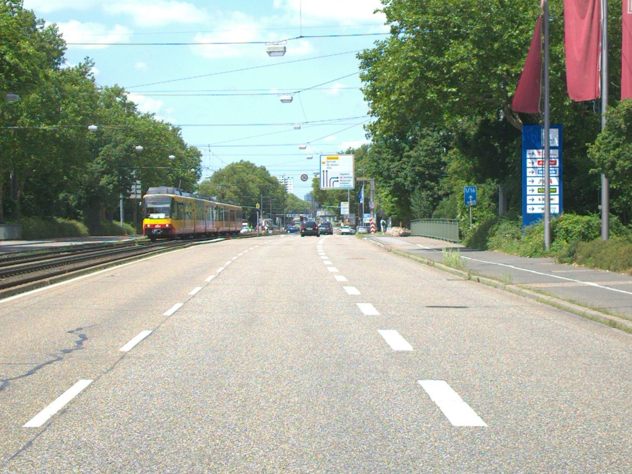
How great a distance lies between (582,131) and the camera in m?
58.4

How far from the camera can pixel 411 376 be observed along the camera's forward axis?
13.6 metres

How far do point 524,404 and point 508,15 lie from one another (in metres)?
44.7

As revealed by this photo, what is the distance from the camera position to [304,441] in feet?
31.8

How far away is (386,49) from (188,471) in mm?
51054

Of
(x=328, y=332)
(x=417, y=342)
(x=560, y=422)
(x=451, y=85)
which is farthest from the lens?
(x=451, y=85)

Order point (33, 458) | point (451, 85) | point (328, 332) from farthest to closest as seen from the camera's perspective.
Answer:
point (451, 85)
point (328, 332)
point (33, 458)

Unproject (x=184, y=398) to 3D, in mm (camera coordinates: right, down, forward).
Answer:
(-1081, 1324, 11872)

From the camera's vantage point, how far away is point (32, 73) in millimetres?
78203

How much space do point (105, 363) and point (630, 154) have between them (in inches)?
851

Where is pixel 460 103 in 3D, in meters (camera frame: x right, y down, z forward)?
(5.59, -5.12, 55.73)

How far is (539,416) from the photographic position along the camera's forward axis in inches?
430

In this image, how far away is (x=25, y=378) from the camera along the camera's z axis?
1337cm

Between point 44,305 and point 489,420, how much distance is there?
570 inches

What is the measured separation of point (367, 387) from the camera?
42.0ft

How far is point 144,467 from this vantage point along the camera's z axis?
864 cm

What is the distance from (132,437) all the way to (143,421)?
0.89 meters

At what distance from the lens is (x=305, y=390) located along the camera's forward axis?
12604 mm

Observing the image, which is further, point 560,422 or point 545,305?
point 545,305

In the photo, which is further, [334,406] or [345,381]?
[345,381]

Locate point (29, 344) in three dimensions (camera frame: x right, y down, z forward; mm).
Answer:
(-3325, 1240, 16709)

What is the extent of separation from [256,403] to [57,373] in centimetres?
283

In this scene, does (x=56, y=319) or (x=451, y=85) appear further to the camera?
(x=451, y=85)
